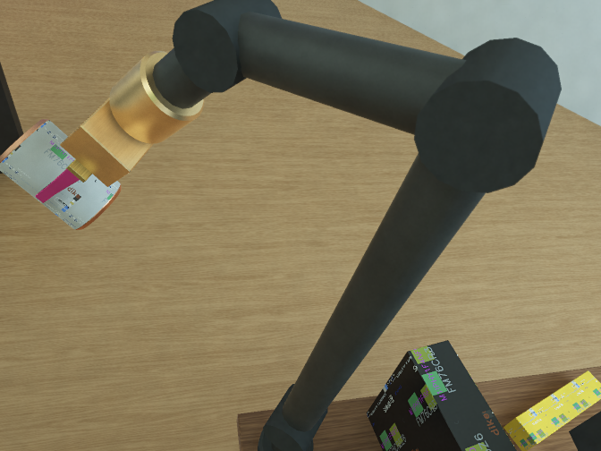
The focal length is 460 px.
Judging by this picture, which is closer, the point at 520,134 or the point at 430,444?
the point at 520,134

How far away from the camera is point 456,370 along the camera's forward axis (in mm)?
563

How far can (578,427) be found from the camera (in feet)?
2.069

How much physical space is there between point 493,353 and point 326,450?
3.627ft

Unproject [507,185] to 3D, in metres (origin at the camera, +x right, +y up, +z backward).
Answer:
(0.099, 0.019, -0.219)

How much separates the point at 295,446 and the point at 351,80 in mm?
445

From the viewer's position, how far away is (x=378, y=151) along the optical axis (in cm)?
229.3

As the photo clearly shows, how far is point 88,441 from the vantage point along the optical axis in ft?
3.871

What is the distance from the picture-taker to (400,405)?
0.608 meters

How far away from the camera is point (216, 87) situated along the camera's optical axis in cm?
33.2

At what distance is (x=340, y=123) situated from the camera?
241.3 cm

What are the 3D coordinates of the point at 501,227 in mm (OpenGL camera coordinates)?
(891, -9, -2038)

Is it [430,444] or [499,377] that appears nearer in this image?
[430,444]

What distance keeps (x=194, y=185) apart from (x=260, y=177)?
0.291 meters

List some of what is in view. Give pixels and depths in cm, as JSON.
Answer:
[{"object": "box", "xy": [555, 411], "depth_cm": 72.2}, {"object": "can", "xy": [47, 163], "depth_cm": 47.4}]

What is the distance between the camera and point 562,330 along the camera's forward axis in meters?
1.691

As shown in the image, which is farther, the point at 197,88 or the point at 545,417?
the point at 545,417

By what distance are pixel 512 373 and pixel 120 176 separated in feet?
4.985
